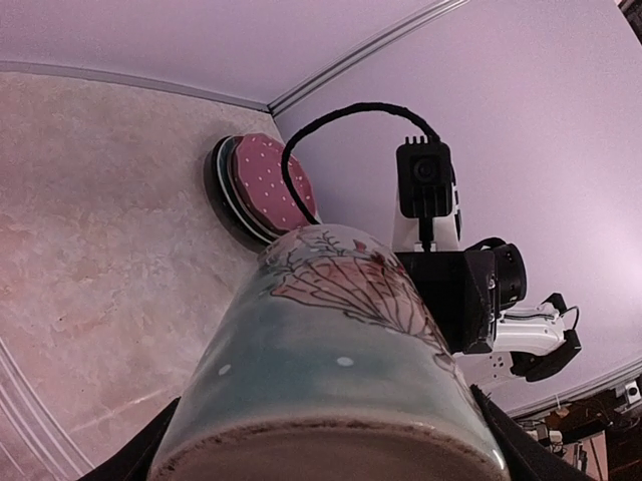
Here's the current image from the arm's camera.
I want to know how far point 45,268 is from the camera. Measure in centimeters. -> About 27.2 centimeters.
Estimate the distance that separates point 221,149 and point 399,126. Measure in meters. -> Estimated: 0.449 meters.
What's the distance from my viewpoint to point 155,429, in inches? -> I'd estimate 2.9 inches.
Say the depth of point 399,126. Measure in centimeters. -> It's about 79.8 centimeters away.
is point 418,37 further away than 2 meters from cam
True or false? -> false
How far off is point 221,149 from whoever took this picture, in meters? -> I'd estimate 0.539 meters.
